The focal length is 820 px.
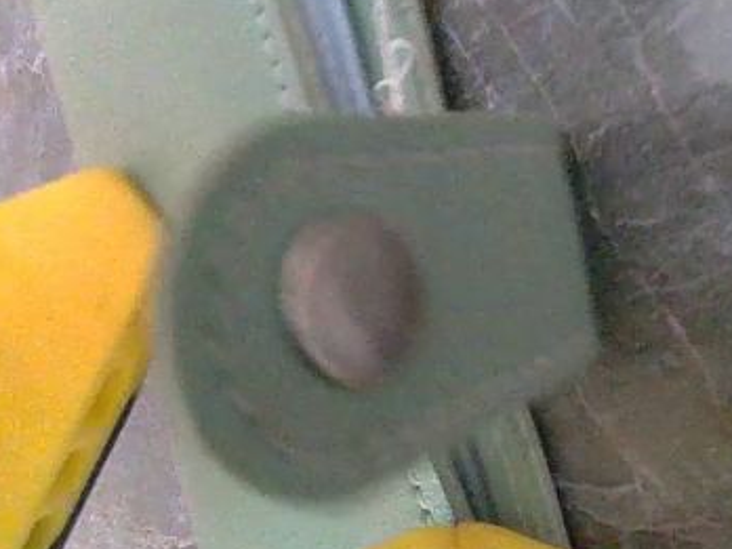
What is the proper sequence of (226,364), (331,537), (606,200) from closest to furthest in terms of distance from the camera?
(226,364) < (606,200) < (331,537)

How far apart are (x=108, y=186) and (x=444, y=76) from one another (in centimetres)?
5.7

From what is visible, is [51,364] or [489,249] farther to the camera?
[51,364]

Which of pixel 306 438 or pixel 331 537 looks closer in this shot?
pixel 306 438

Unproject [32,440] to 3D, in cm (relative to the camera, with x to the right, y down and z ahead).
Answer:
(-4.6, 2.3, 12.1)

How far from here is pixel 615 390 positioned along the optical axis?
0.265ft

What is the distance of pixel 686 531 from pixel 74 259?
8.9cm

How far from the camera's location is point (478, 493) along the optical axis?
0.092 m

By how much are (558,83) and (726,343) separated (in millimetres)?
29

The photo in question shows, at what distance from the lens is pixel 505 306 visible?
0.068 m

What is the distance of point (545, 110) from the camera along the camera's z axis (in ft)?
0.261

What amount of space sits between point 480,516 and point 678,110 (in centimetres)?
5.0

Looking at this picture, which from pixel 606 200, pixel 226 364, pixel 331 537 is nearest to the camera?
pixel 226 364

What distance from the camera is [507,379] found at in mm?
68

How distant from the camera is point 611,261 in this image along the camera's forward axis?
0.078 metres

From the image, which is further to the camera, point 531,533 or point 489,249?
point 531,533

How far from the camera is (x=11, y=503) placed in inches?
4.75

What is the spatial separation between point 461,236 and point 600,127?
2.0cm

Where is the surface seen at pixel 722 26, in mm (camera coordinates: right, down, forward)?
(29, -20, 63)

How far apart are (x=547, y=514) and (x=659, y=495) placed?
0.047 ft

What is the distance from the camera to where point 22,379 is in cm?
12.1

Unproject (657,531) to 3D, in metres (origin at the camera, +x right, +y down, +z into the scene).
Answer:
(0.029, 0.026, 0.081)

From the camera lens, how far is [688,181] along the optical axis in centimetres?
6.9
